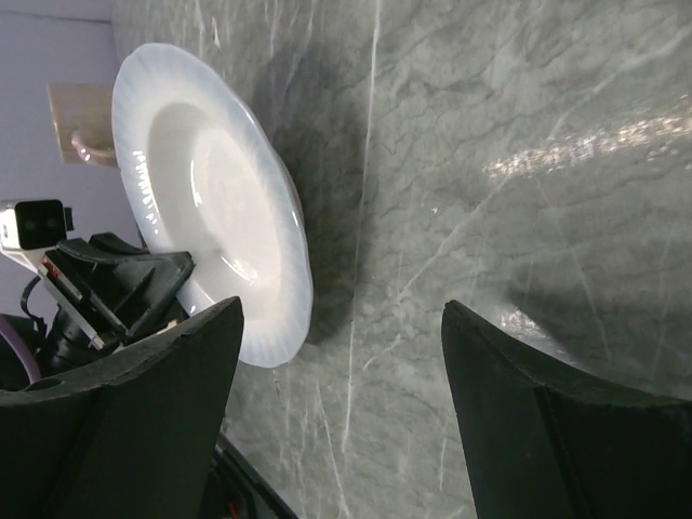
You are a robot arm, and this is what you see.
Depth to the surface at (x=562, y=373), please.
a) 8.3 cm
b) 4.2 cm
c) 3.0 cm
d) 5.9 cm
a) 8.3 cm
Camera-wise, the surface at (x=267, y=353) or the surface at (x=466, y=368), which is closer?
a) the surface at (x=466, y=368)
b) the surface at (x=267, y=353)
a) the surface at (x=466, y=368)
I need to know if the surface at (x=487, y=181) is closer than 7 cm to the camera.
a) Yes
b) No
b) No
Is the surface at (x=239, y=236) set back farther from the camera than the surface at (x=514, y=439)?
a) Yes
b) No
a) Yes
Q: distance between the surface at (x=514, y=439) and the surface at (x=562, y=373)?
1.6 cm
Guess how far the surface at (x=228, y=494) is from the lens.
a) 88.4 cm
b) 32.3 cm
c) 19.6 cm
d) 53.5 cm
d) 53.5 cm
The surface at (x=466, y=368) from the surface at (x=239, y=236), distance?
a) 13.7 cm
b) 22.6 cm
b) 22.6 cm
